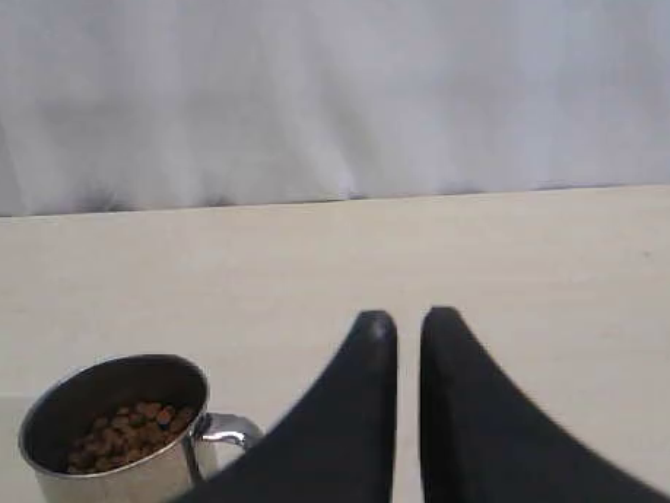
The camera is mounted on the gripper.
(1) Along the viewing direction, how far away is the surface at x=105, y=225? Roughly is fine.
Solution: It's 0.73 m away.
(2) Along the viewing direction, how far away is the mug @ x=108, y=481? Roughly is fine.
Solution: It's 0.32 m away.
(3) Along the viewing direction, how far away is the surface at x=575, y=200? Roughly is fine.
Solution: It's 0.68 m away.
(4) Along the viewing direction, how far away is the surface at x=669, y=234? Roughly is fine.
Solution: It's 0.60 m away.
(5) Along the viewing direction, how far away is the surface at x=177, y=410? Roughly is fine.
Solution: It's 0.39 m away.
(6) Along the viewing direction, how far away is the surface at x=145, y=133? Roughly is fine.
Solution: It's 0.71 m away.
